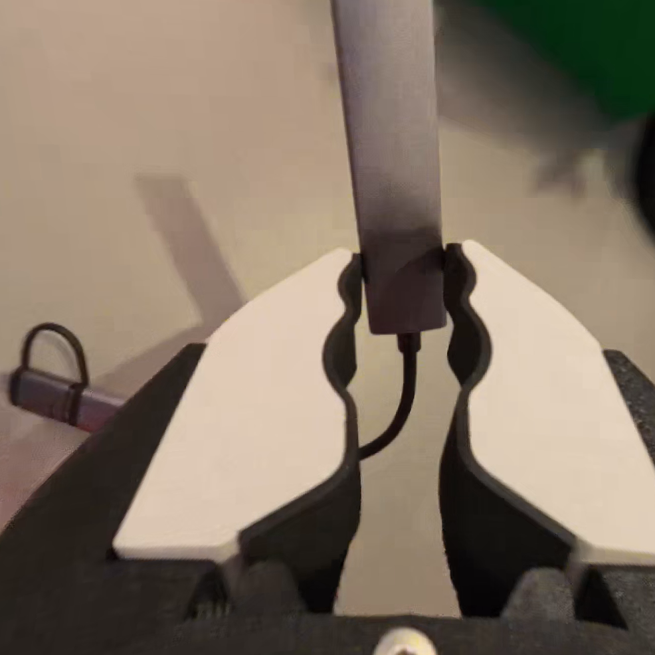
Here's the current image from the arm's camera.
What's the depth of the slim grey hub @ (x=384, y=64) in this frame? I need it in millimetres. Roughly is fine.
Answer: Roughly 111 millimeters
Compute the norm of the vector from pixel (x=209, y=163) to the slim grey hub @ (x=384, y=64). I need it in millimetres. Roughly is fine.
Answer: Roughly 161 millimeters
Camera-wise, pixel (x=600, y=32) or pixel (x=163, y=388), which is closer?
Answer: Pixel (x=163, y=388)
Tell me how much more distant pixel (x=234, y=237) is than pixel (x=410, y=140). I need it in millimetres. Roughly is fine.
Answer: Roughly 139 millimeters
